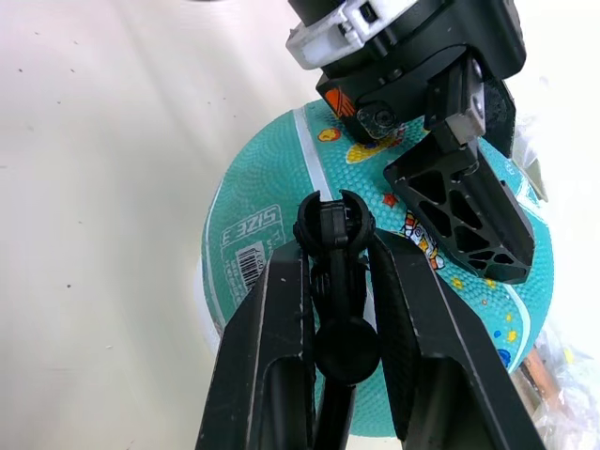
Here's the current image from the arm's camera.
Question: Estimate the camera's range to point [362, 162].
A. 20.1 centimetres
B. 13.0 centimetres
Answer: B. 13.0 centimetres

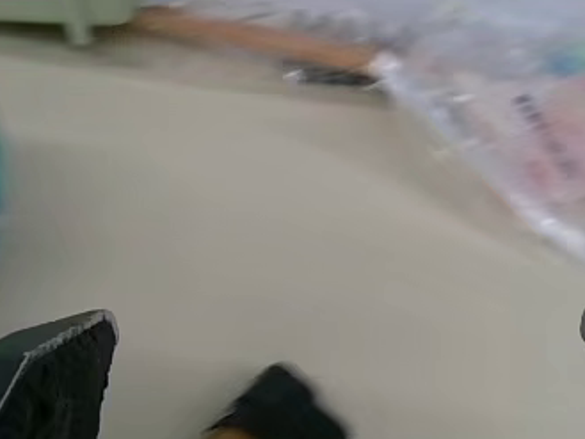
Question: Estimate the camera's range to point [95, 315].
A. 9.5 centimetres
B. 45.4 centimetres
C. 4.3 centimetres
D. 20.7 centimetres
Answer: A. 9.5 centimetres

